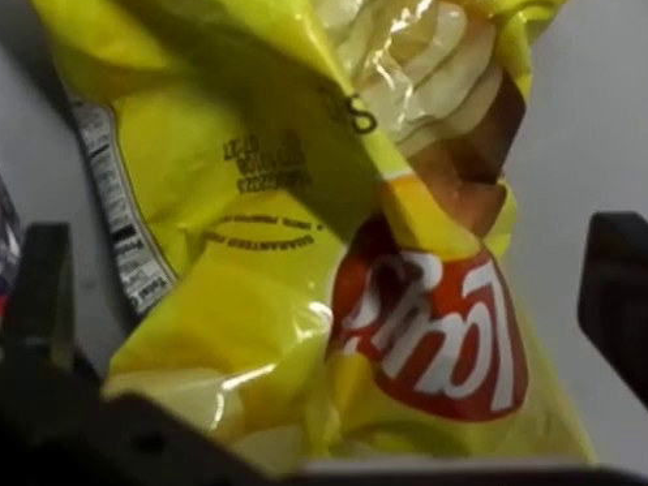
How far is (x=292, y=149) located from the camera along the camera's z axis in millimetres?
189

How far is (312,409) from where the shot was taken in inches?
7.17

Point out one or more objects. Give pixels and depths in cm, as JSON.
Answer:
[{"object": "bag", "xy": [245, 84], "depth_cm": 18.1}]

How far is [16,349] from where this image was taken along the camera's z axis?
0.357ft

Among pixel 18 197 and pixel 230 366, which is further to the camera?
pixel 18 197

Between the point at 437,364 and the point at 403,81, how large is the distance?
56 millimetres

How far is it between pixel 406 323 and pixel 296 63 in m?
0.05

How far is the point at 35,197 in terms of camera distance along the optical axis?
8.37 inches

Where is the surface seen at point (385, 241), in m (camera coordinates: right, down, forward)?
(0.011, 0.000, 0.183)

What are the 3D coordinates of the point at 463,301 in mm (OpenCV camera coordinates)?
(23, 10, 174)

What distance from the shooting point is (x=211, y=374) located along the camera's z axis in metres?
0.17

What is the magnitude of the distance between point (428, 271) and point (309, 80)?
0.126 ft

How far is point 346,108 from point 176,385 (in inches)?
2.27

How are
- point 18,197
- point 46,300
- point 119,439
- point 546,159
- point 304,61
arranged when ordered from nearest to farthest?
point 119,439 < point 46,300 < point 304,61 < point 18,197 < point 546,159

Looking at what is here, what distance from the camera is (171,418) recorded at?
0.308ft

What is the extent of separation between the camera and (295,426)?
180mm

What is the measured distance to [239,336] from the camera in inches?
6.99

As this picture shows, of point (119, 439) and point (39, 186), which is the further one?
point (39, 186)
